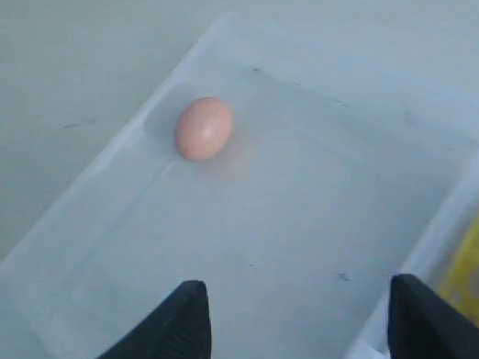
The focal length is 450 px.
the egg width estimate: 0.044 m
